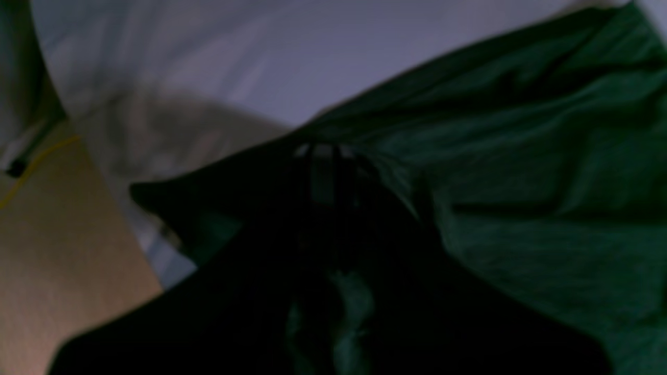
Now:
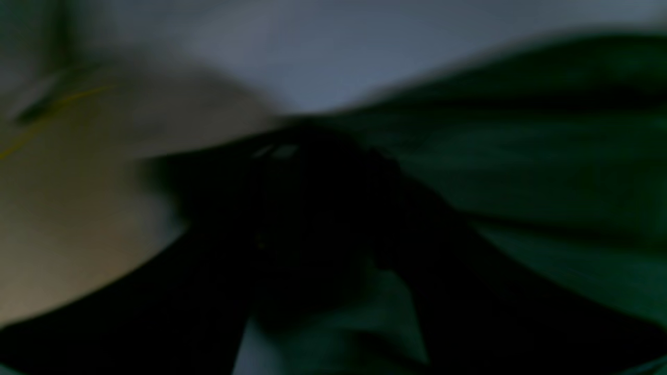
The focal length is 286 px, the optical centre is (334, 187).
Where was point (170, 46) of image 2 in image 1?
[174, 89]
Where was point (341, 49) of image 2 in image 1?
[315, 79]
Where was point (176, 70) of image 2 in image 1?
[179, 108]
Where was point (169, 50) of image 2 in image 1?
[173, 93]
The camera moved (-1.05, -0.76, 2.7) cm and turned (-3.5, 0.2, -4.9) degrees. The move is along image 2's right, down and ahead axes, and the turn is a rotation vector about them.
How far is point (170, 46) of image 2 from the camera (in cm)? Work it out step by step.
In image 1: (174, 89)
Lens distortion: small
Without the rotation = (174, 89) rotated by (3.5, -0.2, 4.9) degrees = (179, 55)
Shift in x = 179 - 170 = 9 px, too small to triangulate
Depth ~ 15.1 cm
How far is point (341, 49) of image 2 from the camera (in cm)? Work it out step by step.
In image 1: (315, 79)
Lens distortion: small
Without the rotation = (315, 79) rotated by (3.5, -0.2, 4.9) degrees = (324, 57)
Shift in x = 324 - 341 = -17 px
Pixels from centre = 324 - 334 = -10 px
Depth = (focal length * move right - pixels from centre * move ahead) / shift = (286 * (-1.05) - (-10) * 2.7) / (-17) = (-300.3 - (-27)) / (-17) = -273.3 / (-17) = 16.1 cm
